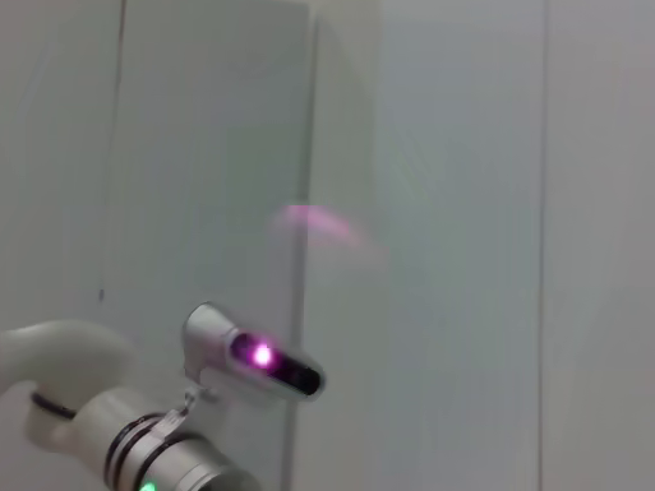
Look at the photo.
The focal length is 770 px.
Find the depth of the tall pale cabinet door near column 207, row 152. [centimetres]

~129.0 centimetres.

Estimate depth: the spot at pixel column 45, row 485. [centimetres]

~124.0 centimetres.

Is the spot at pixel column 355, row 468 farther from the camera than the spot at pixel column 453, row 478, or is it the other way around?

The spot at pixel column 355, row 468.

Less than 70 centimetres from the camera: is that where the spot at pixel column 323, row 454 is? Answer yes or no.

No.

